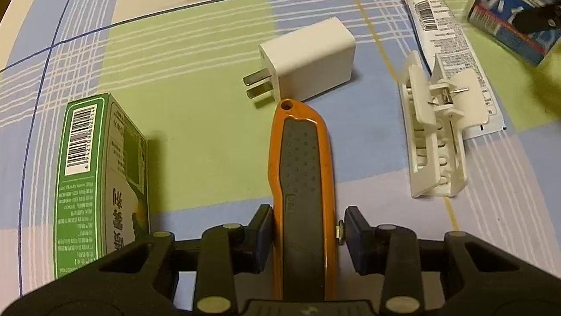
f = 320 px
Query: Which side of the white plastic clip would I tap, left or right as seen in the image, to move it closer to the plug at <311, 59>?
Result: Right
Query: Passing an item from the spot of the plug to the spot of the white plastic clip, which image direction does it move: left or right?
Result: Right
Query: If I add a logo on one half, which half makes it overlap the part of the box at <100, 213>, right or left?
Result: Left
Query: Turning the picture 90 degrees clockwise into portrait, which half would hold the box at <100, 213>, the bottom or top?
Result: Top
